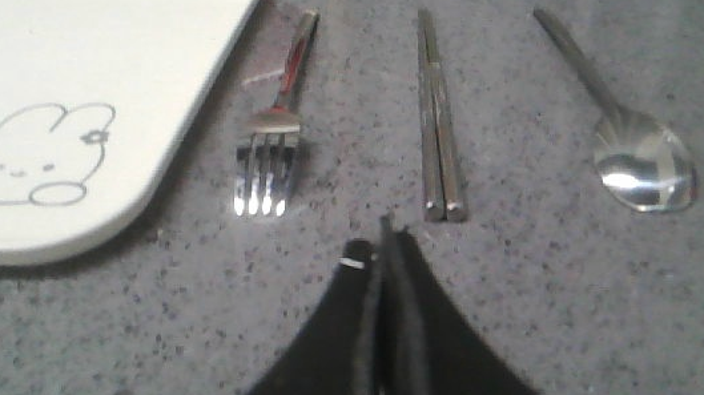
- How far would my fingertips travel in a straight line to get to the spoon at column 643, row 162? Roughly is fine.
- approximately 18 centimeters
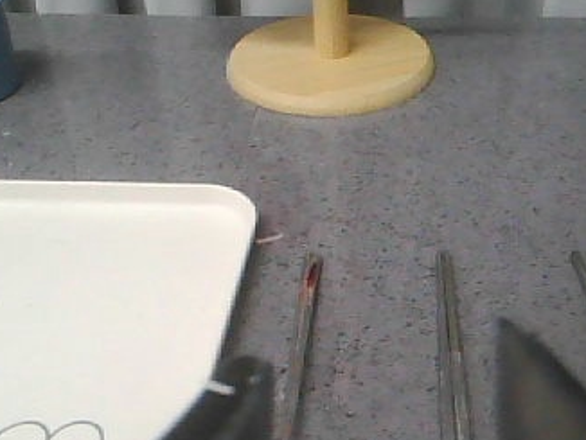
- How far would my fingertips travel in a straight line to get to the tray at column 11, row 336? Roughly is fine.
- approximately 34 centimeters
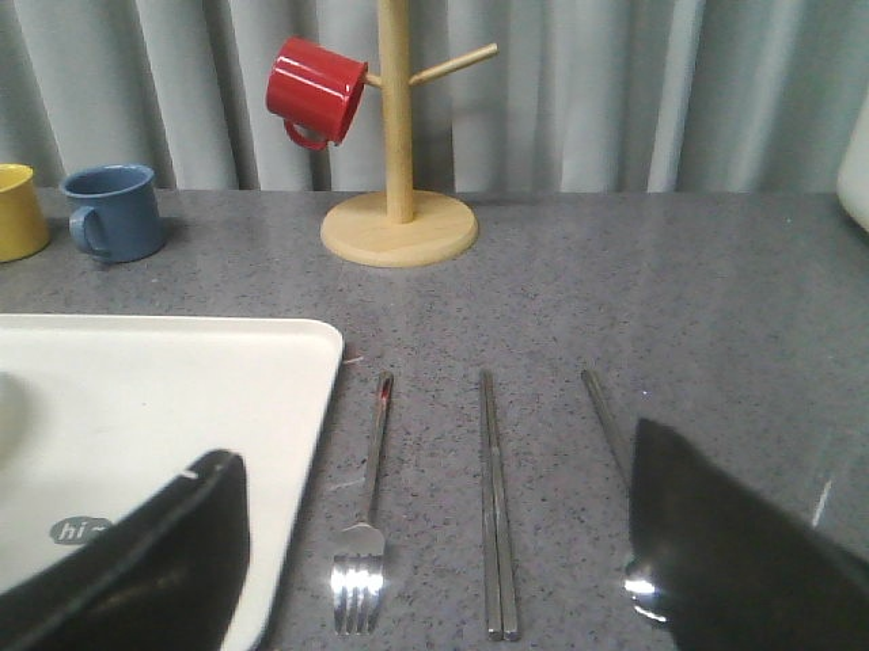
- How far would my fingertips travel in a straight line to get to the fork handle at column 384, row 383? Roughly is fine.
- approximately 33 centimeters
